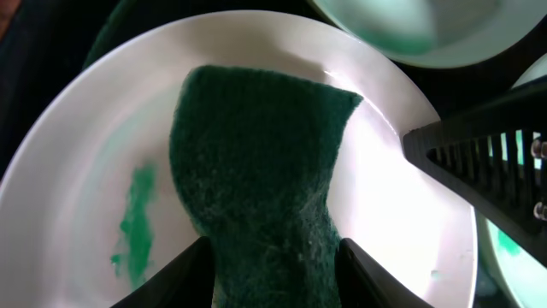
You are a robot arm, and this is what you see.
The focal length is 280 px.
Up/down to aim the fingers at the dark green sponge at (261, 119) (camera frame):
up
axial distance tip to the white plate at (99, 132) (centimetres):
2
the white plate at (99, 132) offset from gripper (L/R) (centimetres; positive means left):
+6
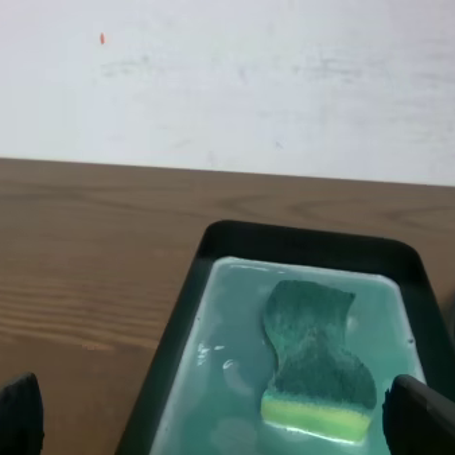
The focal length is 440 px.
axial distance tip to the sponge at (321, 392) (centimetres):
12
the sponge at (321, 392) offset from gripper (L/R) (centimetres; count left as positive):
-6
